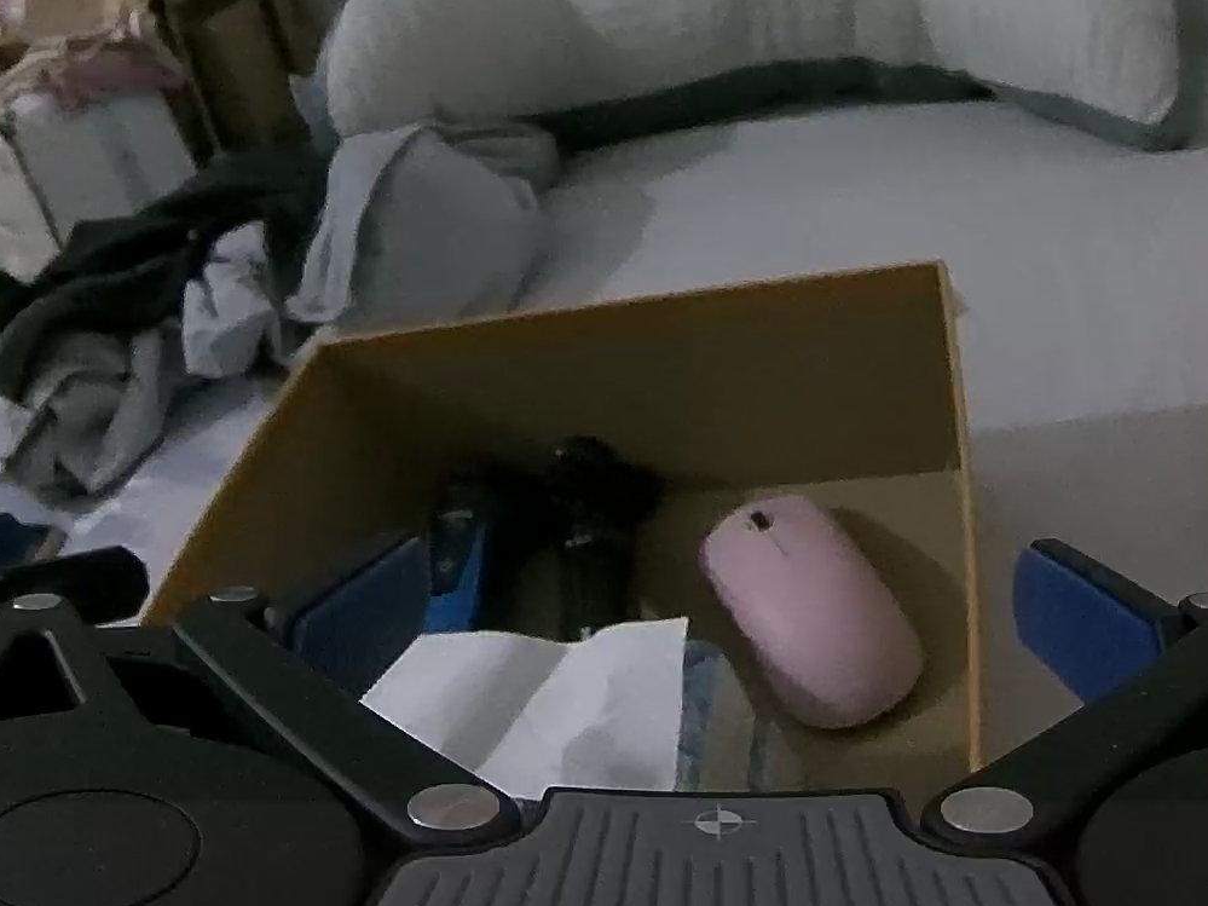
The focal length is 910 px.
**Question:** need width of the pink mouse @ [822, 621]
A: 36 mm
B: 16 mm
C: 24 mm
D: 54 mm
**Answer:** D

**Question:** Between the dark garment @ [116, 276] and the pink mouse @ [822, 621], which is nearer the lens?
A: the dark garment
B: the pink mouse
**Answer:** B

